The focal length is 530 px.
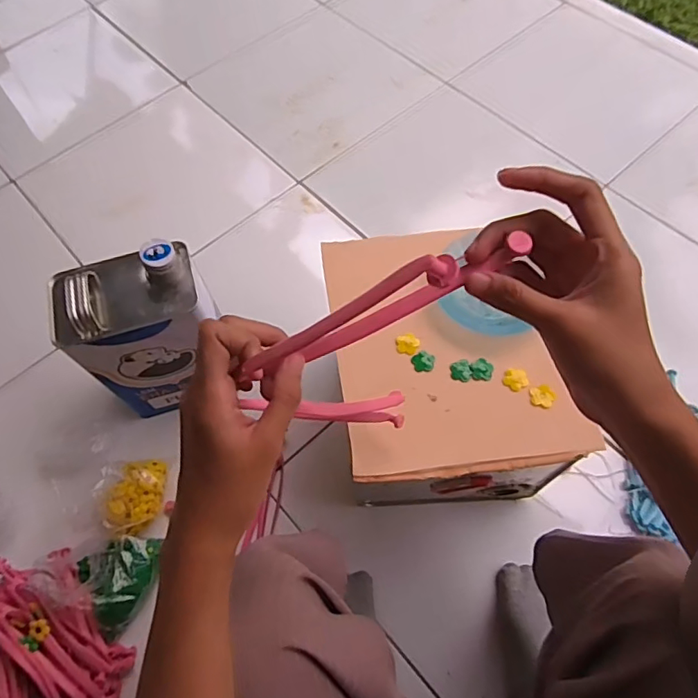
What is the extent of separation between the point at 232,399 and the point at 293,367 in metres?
0.039

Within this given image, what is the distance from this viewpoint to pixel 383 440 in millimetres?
505

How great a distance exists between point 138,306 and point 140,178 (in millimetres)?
595

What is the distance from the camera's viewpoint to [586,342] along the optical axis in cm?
25.2

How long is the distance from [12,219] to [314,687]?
94.3cm

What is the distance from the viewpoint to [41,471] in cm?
73.4

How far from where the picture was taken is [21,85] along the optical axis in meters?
1.336

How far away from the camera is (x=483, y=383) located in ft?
1.721

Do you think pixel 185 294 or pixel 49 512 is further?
pixel 49 512

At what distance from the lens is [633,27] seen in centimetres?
110.3

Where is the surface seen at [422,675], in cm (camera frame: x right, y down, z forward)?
(8.7, 38.5, 62.0)

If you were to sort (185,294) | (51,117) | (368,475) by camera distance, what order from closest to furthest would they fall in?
(368,475), (185,294), (51,117)

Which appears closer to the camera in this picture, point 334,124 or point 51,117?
point 334,124

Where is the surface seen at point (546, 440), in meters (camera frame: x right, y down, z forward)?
(0.181, 0.084, 0.484)

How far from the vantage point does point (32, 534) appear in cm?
70.7

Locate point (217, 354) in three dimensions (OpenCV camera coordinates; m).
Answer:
(-0.067, 0.003, 0.267)

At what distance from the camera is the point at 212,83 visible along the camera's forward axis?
110.1 cm

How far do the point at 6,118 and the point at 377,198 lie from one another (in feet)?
3.406

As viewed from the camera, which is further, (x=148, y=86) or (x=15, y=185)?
(x=148, y=86)

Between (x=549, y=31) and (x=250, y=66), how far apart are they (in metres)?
0.658

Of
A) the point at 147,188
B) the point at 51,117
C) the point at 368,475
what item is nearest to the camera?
the point at 368,475

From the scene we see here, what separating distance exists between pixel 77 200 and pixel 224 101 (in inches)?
14.10

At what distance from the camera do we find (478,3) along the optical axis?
1.184 m
